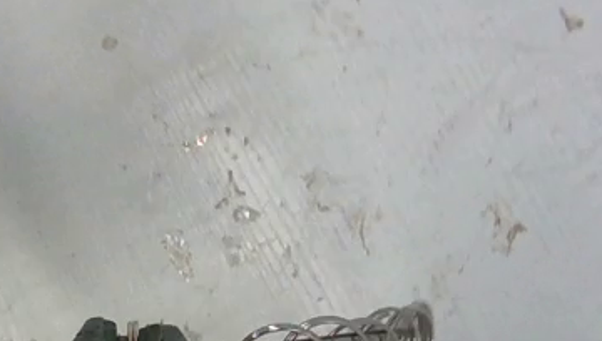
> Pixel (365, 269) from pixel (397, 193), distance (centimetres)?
4
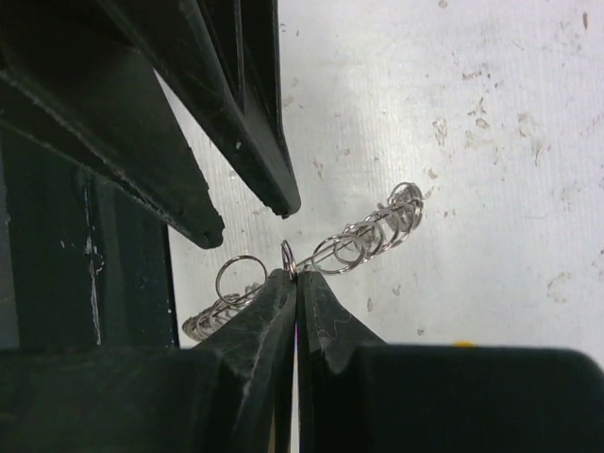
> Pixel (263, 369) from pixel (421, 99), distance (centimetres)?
30
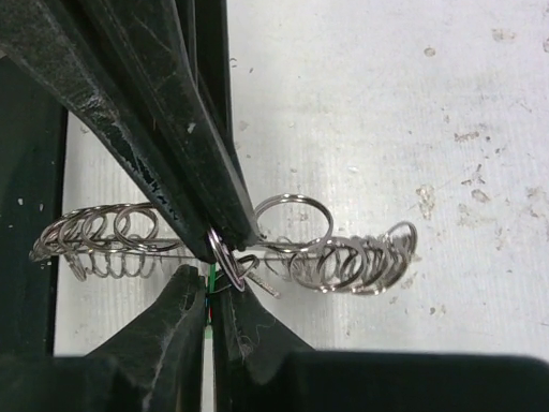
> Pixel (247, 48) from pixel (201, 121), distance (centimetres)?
24
